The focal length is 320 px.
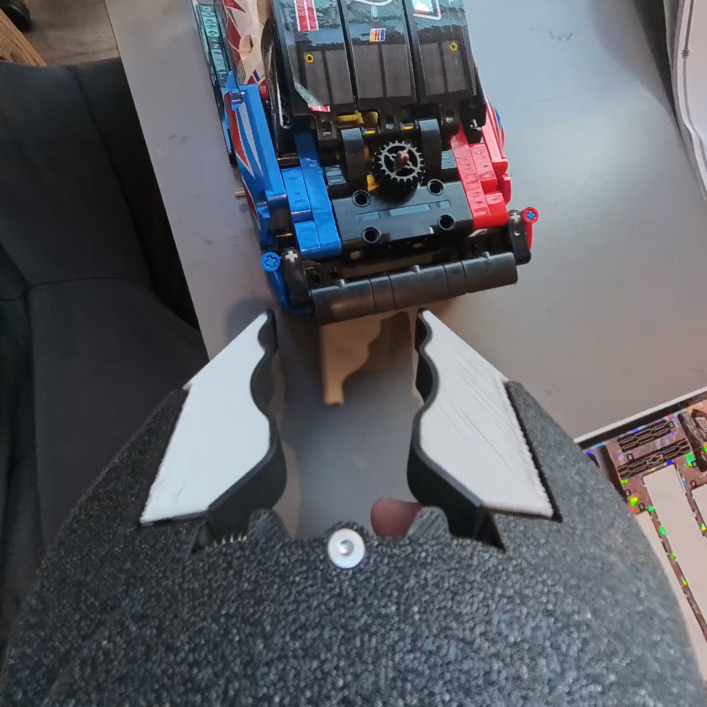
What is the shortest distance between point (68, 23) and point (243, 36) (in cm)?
133.7

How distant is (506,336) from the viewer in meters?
0.181

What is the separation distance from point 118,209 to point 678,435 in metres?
0.429

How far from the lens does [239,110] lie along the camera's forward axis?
0.128 m

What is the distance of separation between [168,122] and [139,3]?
0.078m

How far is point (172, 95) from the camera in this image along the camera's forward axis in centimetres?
17.4

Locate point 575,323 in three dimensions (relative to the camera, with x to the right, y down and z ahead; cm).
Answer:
(12.9, -1.8, 18.7)

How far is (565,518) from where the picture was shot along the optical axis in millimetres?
62

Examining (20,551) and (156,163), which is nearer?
(156,163)

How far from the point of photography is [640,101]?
211 mm

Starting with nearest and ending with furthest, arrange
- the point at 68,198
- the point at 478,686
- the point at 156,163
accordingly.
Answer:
1. the point at 478,686
2. the point at 156,163
3. the point at 68,198

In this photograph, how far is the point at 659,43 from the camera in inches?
8.58

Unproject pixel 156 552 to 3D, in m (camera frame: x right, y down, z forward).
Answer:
(-0.034, 0.034, 0.055)

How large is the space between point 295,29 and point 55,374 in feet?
0.851

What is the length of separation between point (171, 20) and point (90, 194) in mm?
152

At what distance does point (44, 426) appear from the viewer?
0.216 metres

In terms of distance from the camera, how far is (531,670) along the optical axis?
0.136ft

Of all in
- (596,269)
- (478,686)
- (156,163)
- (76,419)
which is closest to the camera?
(478,686)

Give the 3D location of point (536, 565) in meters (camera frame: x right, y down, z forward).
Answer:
(0.031, 0.035, 0.055)

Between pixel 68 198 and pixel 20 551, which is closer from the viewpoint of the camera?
pixel 20 551

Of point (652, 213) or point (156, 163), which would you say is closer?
point (156, 163)

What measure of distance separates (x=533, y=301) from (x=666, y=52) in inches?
8.43

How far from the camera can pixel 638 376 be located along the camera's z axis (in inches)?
7.38
